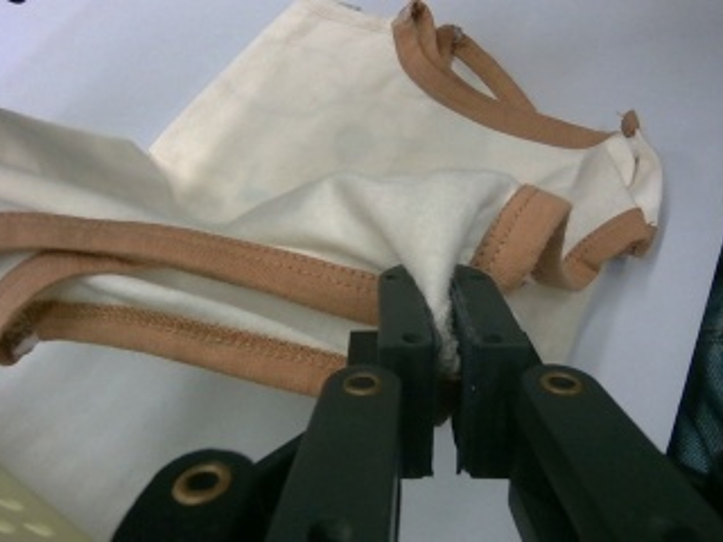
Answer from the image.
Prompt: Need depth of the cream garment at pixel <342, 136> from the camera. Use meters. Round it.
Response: Depth: 0.24 m.

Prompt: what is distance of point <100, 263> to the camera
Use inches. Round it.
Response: The camera is 5 in from point <100, 263>.

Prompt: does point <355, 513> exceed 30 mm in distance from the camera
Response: yes

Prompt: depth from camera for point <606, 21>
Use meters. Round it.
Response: 0.25 m from the camera.

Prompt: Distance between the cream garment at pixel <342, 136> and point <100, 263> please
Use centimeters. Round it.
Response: Best guess: 14 cm.

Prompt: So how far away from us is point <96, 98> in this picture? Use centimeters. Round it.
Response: I'd say 30 cm.

